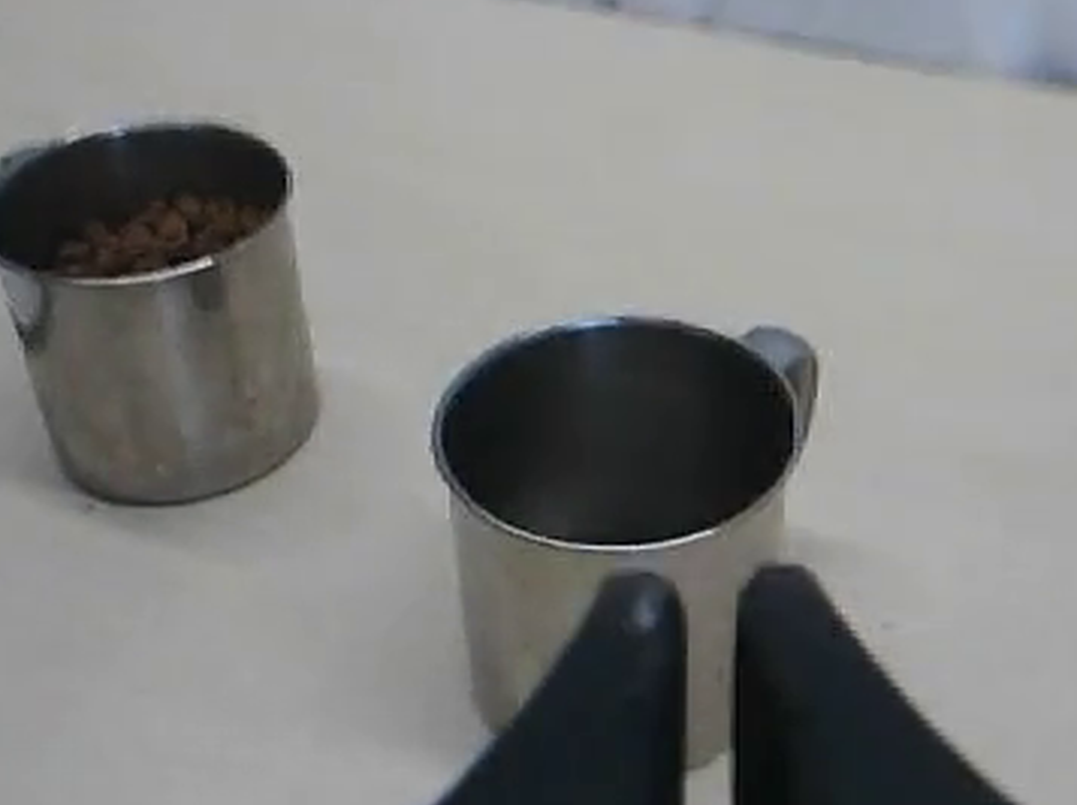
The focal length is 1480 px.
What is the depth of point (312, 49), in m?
0.67
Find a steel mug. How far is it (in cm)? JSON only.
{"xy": [170, 375], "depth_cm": 40.1}
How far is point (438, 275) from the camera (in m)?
0.53
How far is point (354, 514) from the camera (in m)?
0.43
